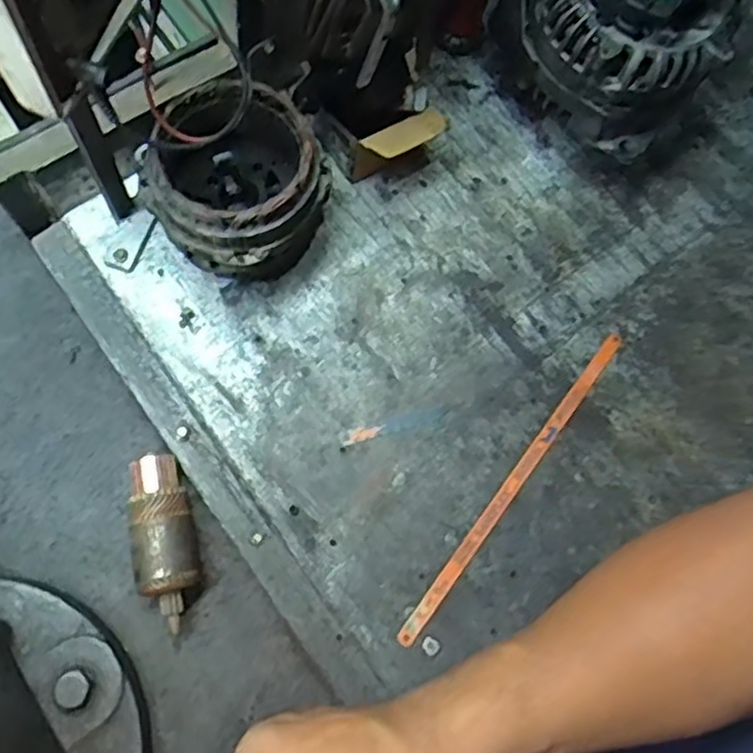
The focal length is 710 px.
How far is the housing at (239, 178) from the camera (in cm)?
56.4
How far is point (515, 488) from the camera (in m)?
0.563
